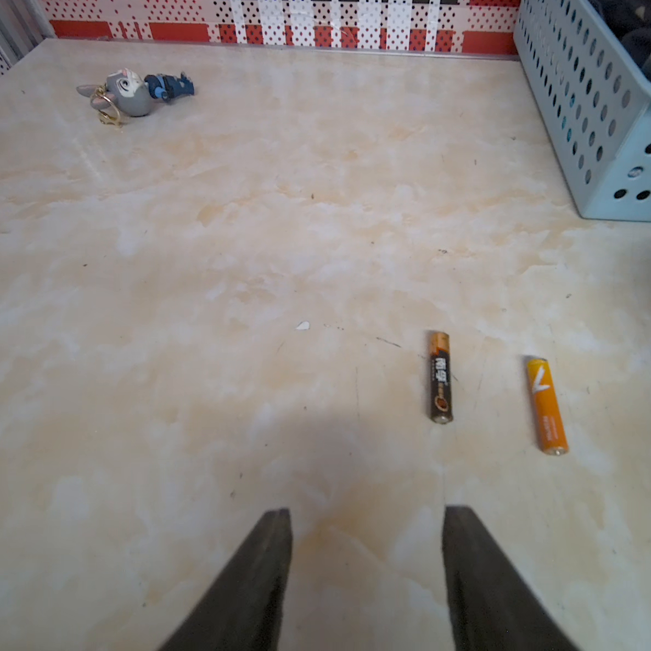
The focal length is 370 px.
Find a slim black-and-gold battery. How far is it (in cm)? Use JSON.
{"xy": [442, 414], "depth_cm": 17.2}
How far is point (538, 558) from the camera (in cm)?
14.9
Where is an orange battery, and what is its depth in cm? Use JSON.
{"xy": [540, 382], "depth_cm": 18.1}
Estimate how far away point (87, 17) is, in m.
0.427
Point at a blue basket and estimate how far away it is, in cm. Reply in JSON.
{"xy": [646, 144], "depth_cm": 20.5}
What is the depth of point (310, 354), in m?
0.198
